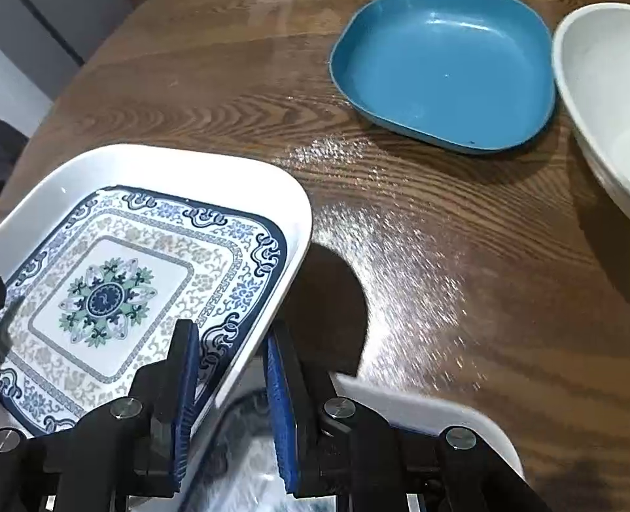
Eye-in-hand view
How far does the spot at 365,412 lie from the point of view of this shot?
0.081m
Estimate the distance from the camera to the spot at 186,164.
0.163m
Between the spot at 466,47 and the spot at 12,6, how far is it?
1.458m
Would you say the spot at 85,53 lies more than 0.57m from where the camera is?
yes
